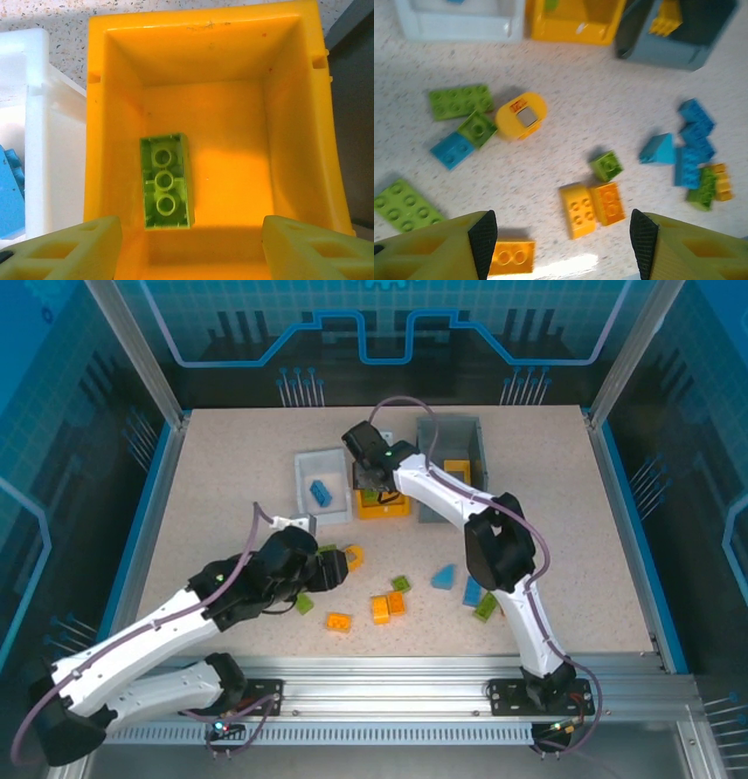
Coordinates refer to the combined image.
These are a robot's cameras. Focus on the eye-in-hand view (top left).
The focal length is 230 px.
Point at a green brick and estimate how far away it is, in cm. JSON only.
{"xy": [166, 181], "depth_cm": 15.7}
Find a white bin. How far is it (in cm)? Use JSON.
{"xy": [35, 70], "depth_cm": 11.7}
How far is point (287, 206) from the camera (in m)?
0.15
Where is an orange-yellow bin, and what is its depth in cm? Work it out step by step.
Position in the image: (204, 21)
Edges: (86, 155), (334, 135)
Size in pixels = √((334 − 86)² + (155 − 135)²) = 249 px
Real size ≈ 11.7 cm
Depth = focal length × real size / size in pixels = 230 × 11.7 / 249 = 10.8 cm
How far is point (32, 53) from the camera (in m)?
0.12
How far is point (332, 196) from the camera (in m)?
0.10
